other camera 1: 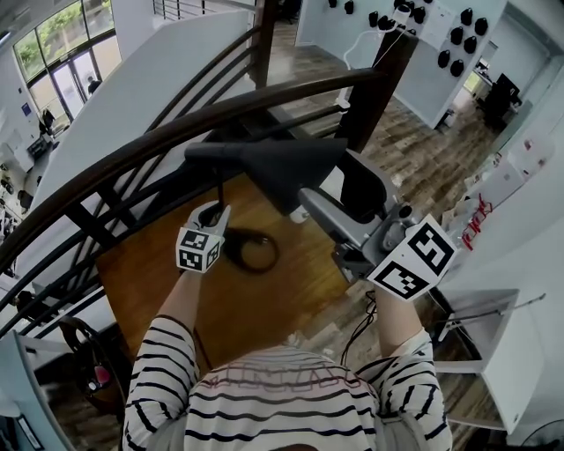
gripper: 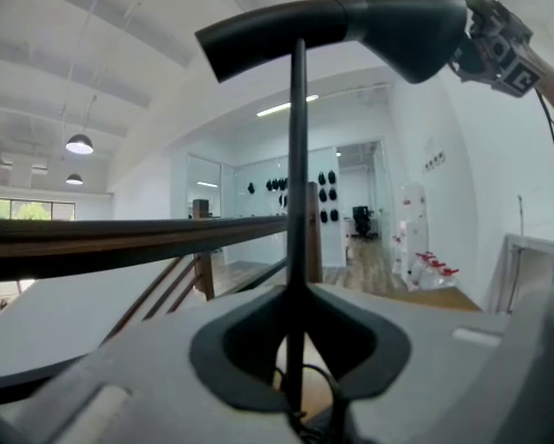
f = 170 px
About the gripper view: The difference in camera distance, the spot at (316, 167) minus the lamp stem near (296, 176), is 3.17 meters.
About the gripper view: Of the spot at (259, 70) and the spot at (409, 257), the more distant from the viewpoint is the spot at (409, 257).
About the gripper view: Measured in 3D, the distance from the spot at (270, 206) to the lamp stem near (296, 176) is 3.65 meters.
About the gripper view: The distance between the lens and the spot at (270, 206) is 3.73 meters.
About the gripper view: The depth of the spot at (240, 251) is 3.96 meters.
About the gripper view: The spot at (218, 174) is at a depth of 3.92 meters.
